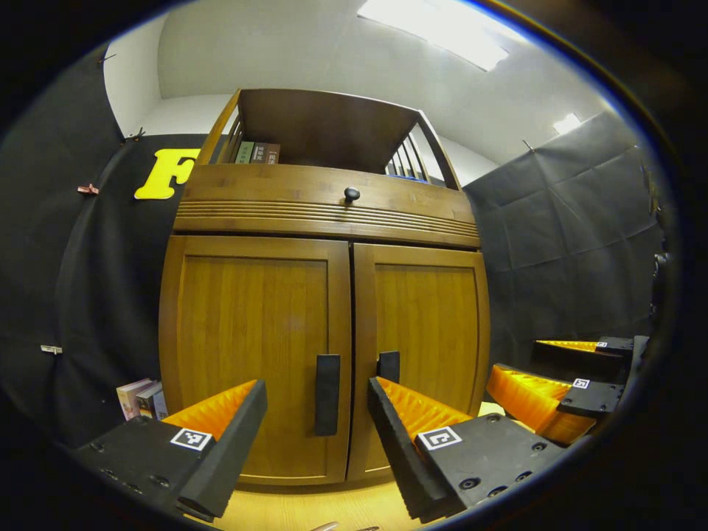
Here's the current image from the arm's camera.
Need the camera-distance difference: the surface at 512,238 minus the shoe cabinet near 329,295.
A) 692 mm B) 349 mm C) 1371 mm D) 176 mm
A

I need to know which of the surface at 141,349 and the surface at 196,197 is farther from the camera.
A) the surface at 196,197 B) the surface at 141,349
B

What depth would a depth sensor at the camera report for the surface at 398,372?
A) 169 mm B) 298 mm C) 526 mm D) 96 mm
B

Given 2000 mm, is the surface at 500,296 nearer the camera than that?
A) Yes B) No
A

Camera distance of the surface at 368,181?
A) 598 mm B) 417 mm
B

Tell me how far it is between the shoe cabinet near 329,295 and the surface at 512,238.
A) 2471 mm B) 1676 mm C) 1137 mm D) 3643 mm
C

